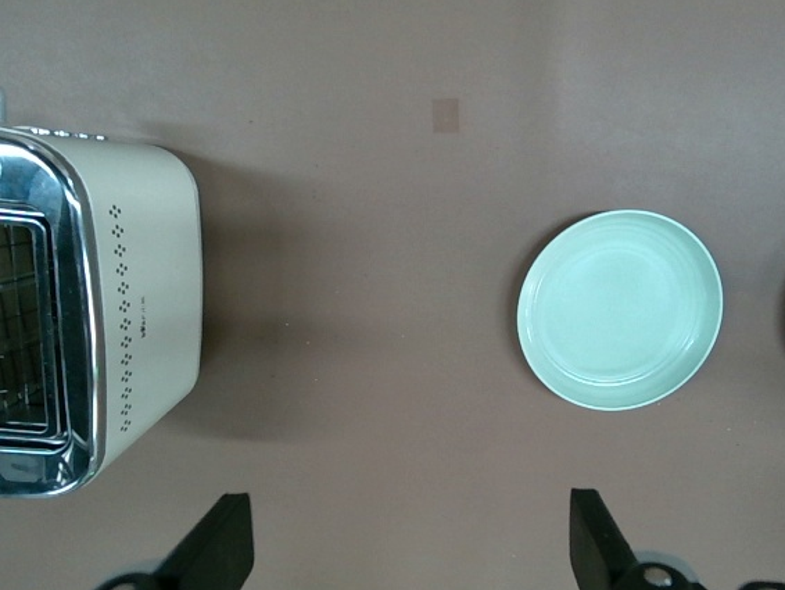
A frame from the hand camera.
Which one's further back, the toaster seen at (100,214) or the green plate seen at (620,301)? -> the green plate
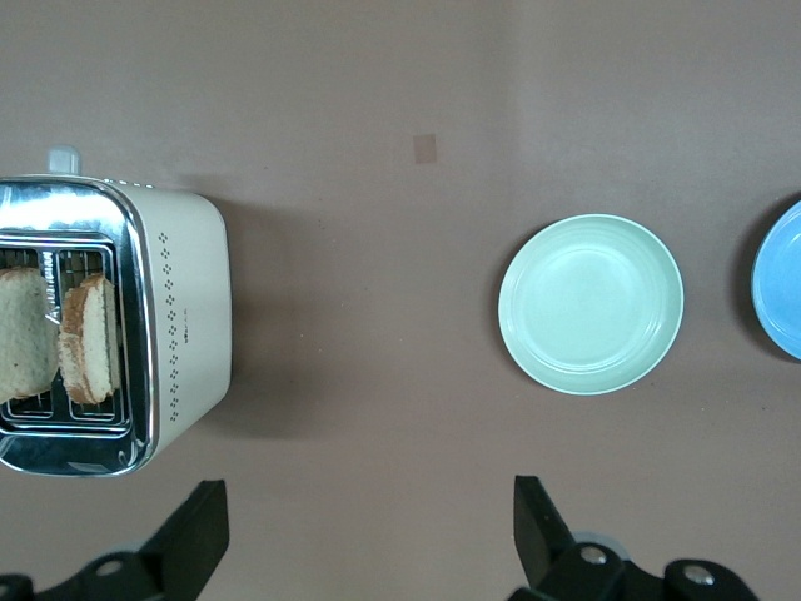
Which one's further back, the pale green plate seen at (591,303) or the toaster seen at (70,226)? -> the pale green plate
